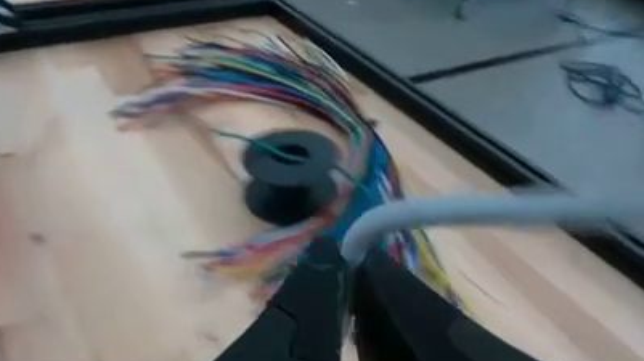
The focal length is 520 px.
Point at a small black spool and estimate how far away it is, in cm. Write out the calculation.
Pixel: (291, 188)
Edges: (252, 178), (331, 178)
Size in the image = 331 - 252 = 79 px
True size: about 5.0 cm
Depth = focal length * true size / size in the image = 520 * 5.0 / 79 = 32.9 cm
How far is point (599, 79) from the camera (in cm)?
235.5
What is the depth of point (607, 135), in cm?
196.9
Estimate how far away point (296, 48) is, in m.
0.55
